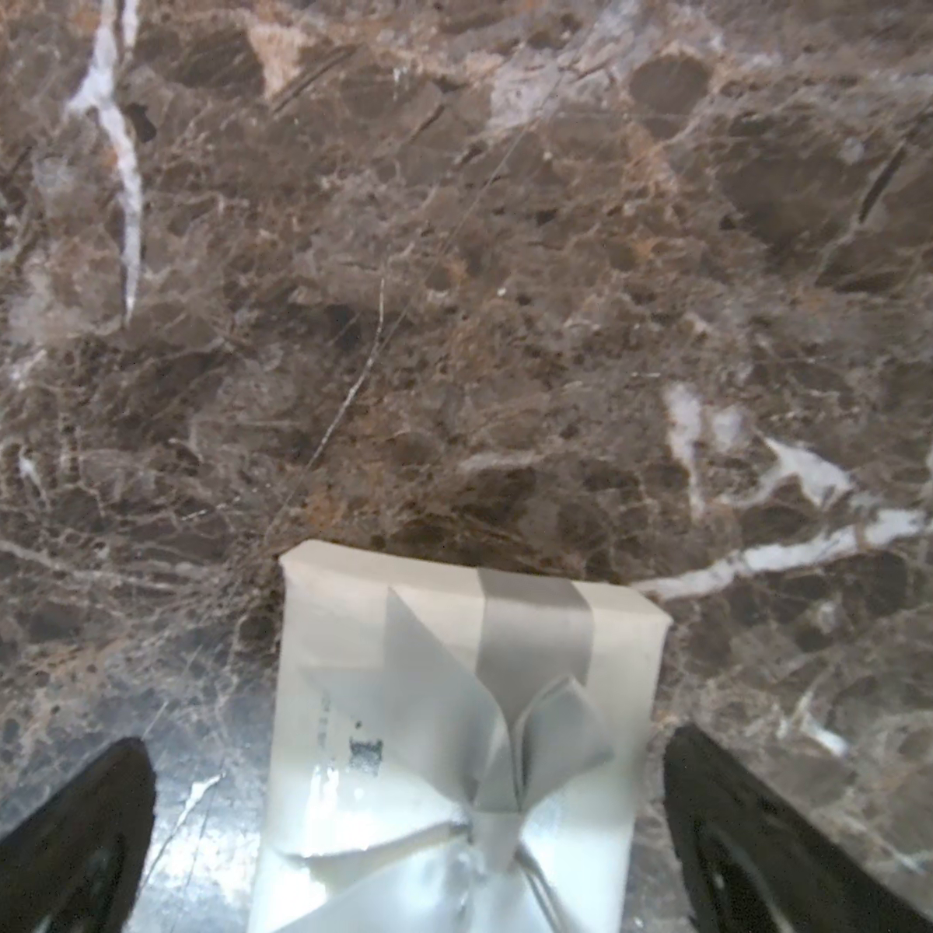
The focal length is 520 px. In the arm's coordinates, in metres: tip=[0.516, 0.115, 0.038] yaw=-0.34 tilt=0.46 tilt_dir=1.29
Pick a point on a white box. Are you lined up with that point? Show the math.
White box: pixel (348, 801)
Spot straight below the gripper: (409, 758)
Offset right in the picture ≈ -0.011 m
Offset up in the picture ≈ -0.008 m
Picture right, in the arm's axes = (cos(yaw), sin(yaw)) = (cos(-0.34), sin(-0.34)) = (0.943, -0.333)
Picture up, in the arm's axes = (-sin(yaw), cos(yaw)) = (0.333, 0.943)
Move = offset right × picture right + offset up × picture up = -0.011 × (0.943, -0.333) + (-0.008) × (0.333, 0.943) = (-0.013, -0.004) m
Target = tip + move = (0.516, 0.115) + (-0.013, -0.004) = (0.503, 0.111) m
Distance to move = √((-0.013)² + (-0.004)²) = 0.014 m
Lined up (within 0.02 m)? 0.014 < 0.02, so yes
